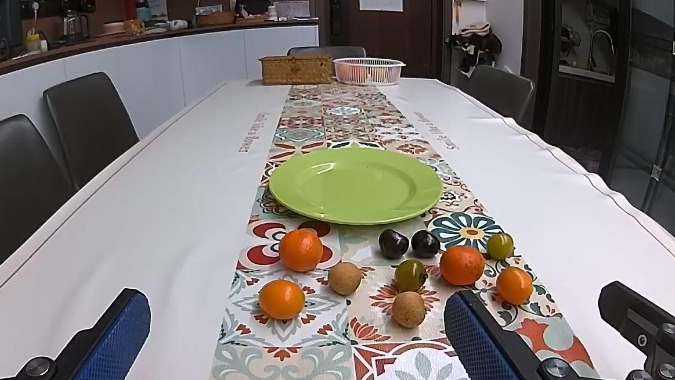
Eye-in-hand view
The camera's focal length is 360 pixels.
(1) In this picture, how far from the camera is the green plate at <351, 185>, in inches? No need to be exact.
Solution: 18
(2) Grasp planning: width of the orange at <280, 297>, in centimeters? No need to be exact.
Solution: 3
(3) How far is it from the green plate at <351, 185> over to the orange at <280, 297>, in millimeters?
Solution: 242
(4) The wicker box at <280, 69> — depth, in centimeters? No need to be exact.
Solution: 124
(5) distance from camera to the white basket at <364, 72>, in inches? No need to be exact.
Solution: 47
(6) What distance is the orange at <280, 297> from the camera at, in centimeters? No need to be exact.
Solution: 26
